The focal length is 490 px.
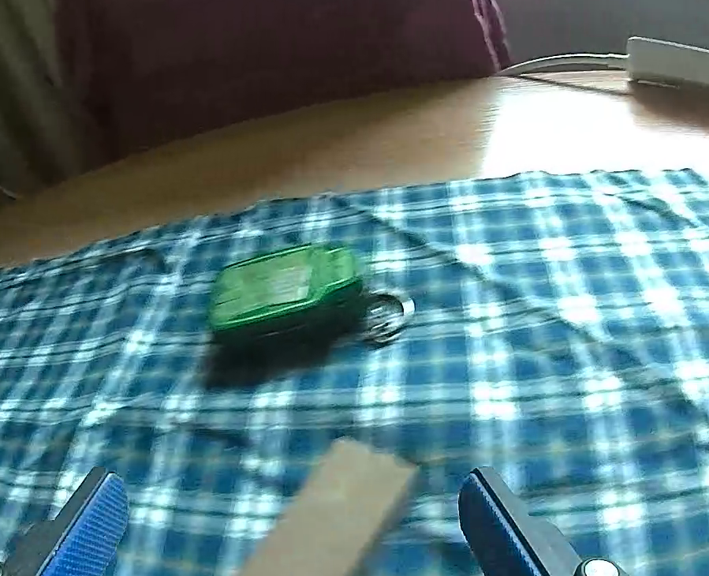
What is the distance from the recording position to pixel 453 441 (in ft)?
0.494

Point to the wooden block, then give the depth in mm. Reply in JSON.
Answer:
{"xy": [326, 555], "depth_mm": 117}

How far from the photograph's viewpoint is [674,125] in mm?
260

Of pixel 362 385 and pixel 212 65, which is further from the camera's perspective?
pixel 212 65

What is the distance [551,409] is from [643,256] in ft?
0.287

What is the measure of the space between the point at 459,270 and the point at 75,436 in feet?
0.591

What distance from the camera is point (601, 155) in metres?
0.249

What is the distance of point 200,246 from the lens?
0.256 m

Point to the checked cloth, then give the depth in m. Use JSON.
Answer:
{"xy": [610, 338], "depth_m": 0.160}

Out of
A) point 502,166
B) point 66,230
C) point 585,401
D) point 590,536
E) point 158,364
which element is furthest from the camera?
point 66,230

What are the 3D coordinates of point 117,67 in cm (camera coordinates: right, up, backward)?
(-24.7, 24.6, -44.2)

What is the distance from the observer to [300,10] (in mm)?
372

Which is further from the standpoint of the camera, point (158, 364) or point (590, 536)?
point (158, 364)

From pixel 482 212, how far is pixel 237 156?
0.198 metres

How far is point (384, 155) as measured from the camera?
0.296m

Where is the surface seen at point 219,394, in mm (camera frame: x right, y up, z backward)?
(-52, -41, -179)

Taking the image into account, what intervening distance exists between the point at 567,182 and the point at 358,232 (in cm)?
11.3

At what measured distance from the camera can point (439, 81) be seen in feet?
1.256

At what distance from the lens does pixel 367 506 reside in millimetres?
127
